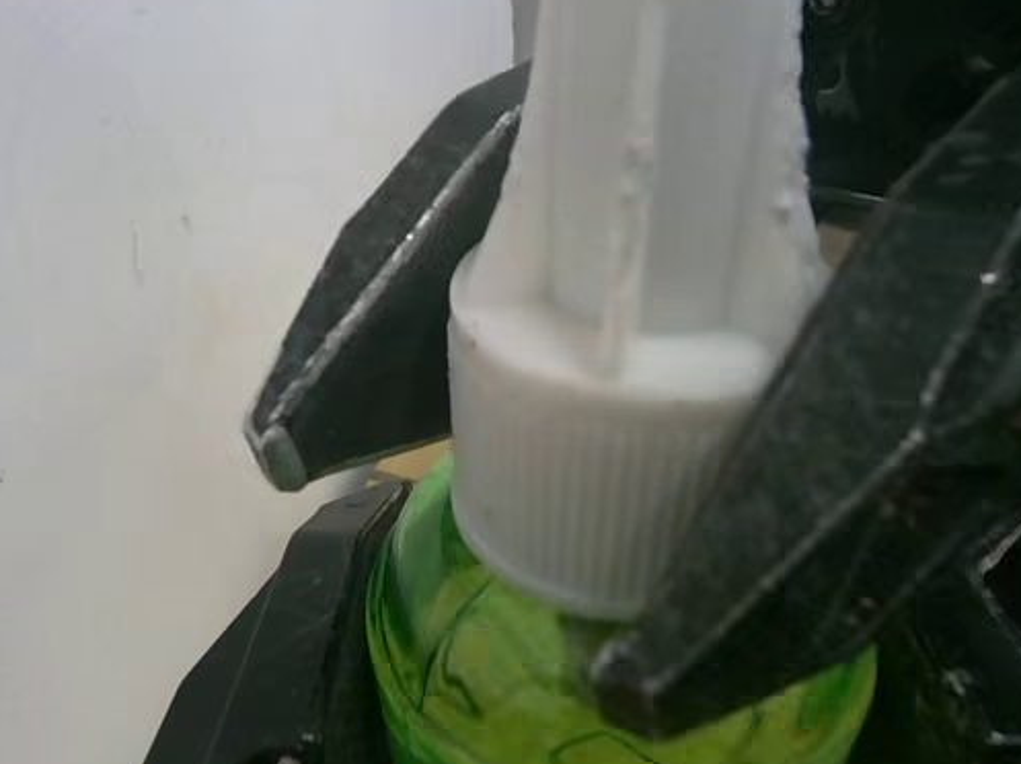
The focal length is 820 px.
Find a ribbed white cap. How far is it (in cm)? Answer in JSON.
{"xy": [588, 397], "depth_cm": 5.1}
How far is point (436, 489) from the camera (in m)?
0.067
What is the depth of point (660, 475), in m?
0.053
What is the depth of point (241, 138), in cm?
36.4
